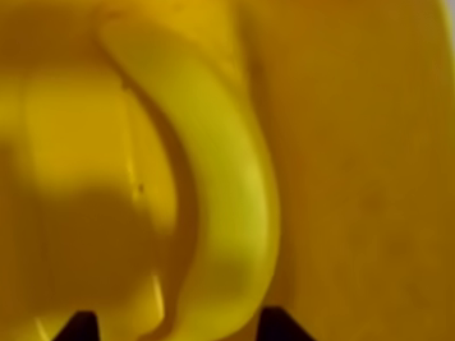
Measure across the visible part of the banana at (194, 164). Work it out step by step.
Physical size: about 14.4 cm
Edges: (175, 33), (221, 337)
Size in the image = sqrt((221 - 175)^2 + (337 - 33)^2) = 307 px
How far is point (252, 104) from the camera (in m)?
0.220
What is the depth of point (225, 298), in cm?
22.2
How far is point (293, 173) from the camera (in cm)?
22.1
